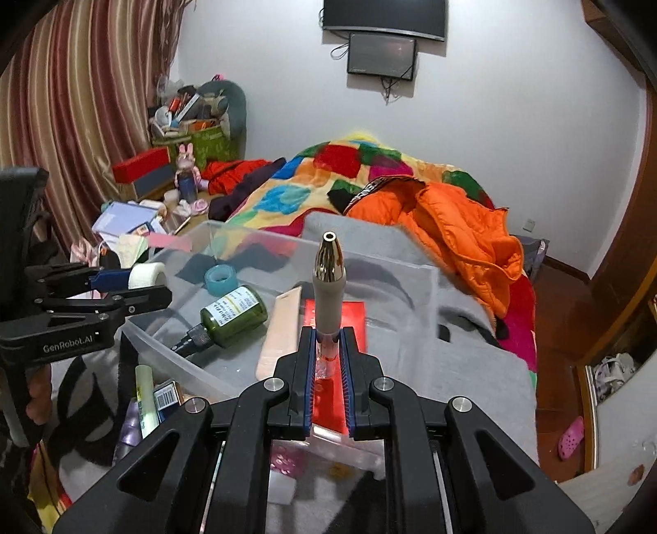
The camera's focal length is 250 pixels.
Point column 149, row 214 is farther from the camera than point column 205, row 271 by 47.5 centimeters.
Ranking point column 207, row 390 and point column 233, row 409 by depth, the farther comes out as point column 207, row 390.
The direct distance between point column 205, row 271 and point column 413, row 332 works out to 24.5 centimeters.
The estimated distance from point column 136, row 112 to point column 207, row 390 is 209.0 centimeters.
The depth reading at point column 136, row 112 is 119.5 centimeters.
